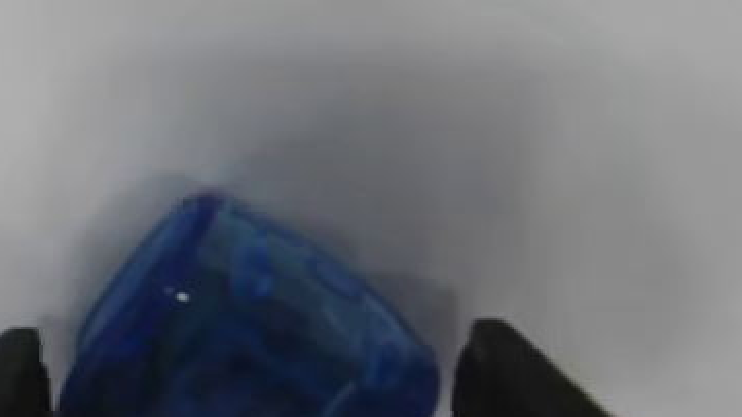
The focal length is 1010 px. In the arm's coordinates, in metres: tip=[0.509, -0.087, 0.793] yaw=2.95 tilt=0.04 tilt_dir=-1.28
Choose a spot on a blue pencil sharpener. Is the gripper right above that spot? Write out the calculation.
Blue pencil sharpener: pixel (241, 397)
Going straight down, the gripper lands at: (245, 352)
Gap right in the picture ~ -0.001 m
Gap up in the picture ~ 0.002 m
Picture right, in the arm's axes = (cos(yaw), sin(yaw)) = (cos(2.95), sin(2.95)) = (-0.982, 0.190)
Picture up, in the arm's axes = (-sin(yaw), cos(yaw)) = (-0.190, -0.982)
Move = gap right * picture right + gap up * picture up = -0.001 * (-0.982, 0.190) + 0.002 * (-0.190, -0.982) = (0.001, -0.002) m
New position = tip + move = (0.509, -0.087) + (0.001, -0.002) = (0.510, -0.089) m
Length of the move = sqrt(0.001**2 + (-0.002)**2) = 0.002 m
Lined up (within 0.02 m)? 0.002 < 0.02, so yes
